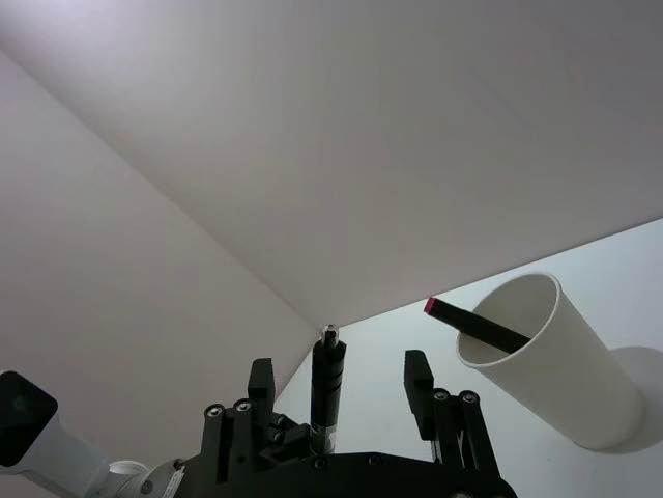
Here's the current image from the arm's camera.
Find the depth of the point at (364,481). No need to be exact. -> The camera's distance to the point at (364,481) comes out to 0.11 metres.
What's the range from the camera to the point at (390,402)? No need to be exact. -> Measured from the camera, the point at (390,402) is 0.56 metres away.
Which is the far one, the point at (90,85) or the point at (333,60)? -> Comparing how far the point at (90,85) and the point at (333,60) are from the camera, the farther is the point at (90,85).
